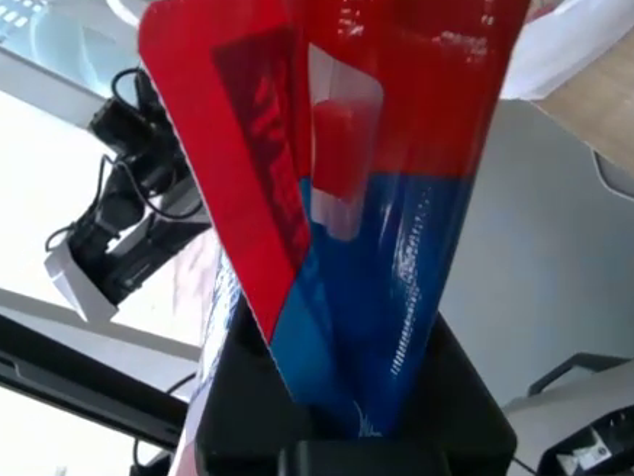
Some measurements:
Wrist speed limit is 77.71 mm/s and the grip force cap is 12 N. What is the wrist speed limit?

77.71 mm/s

How distant is the packet located at x=373, y=182 from the point at x=583, y=228 in inches? Reply in plain English.

I get 54.8 inches.

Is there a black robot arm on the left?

Yes, a black robot arm with cables is on the left.

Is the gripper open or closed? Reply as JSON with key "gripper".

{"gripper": "closed"}

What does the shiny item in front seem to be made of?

It seems to be made of glossy plastic film.

